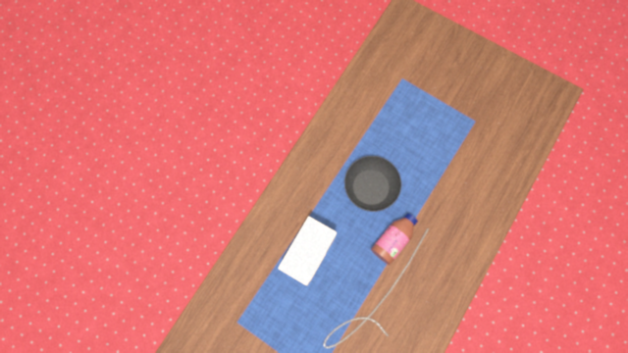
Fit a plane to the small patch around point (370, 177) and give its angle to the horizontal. 0°
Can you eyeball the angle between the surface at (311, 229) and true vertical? 90°
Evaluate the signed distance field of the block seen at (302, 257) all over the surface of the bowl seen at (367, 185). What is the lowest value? 3.2 in
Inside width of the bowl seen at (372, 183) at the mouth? 5.0 in
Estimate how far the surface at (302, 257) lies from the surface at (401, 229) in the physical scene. 8.9 in
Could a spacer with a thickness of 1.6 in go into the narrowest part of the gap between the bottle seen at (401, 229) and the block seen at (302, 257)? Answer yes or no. Yes
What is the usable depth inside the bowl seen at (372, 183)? 1.6 in
